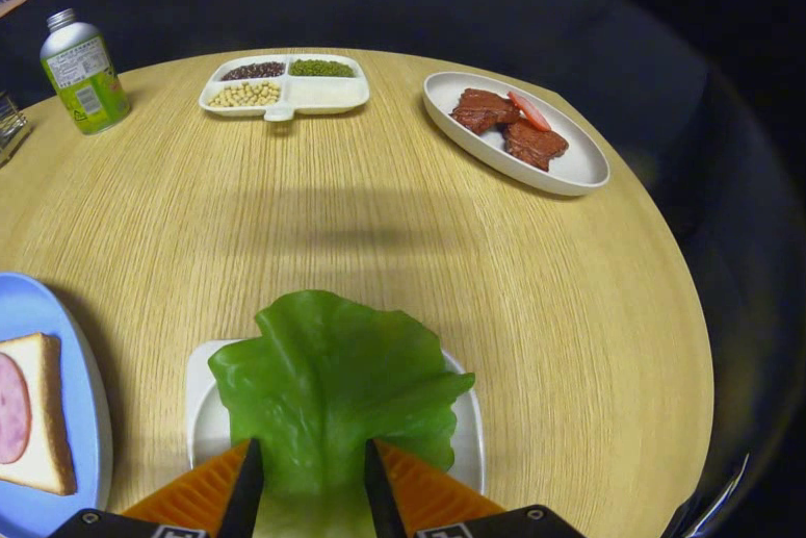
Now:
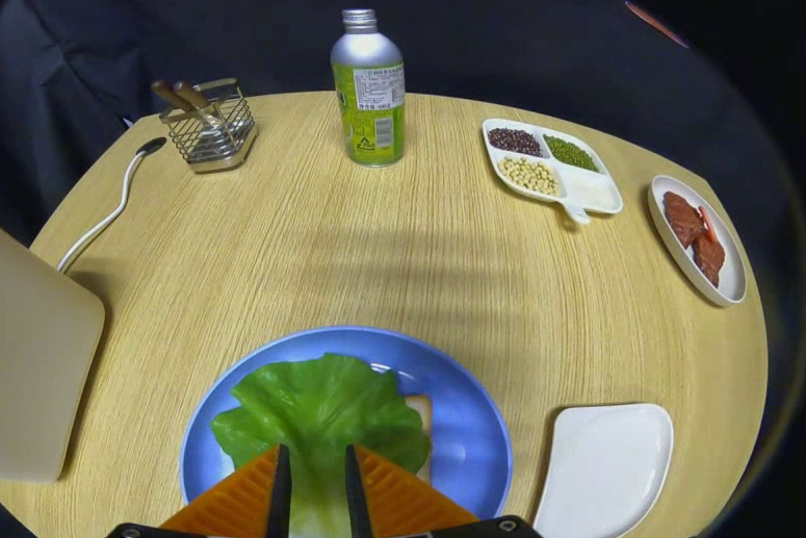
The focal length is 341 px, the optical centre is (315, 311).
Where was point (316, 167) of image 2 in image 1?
[55, 146]
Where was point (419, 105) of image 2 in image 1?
[177, 68]
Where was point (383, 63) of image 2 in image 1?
[70, 46]
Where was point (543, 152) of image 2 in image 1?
[280, 73]
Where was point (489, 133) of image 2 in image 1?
[227, 72]
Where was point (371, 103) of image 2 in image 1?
[67, 80]
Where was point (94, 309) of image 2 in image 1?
out of view
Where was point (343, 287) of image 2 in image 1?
[26, 248]
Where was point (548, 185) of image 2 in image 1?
[267, 100]
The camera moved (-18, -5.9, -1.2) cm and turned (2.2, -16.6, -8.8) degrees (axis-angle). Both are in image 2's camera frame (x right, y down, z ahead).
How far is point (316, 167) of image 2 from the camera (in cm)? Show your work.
In image 1: (55, 146)
Lens distortion: too large to triangulate
Depth ~ 34.9 cm
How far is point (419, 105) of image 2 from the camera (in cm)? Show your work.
In image 1: (177, 68)
Lens distortion: too large to triangulate
Depth ~ 38.9 cm
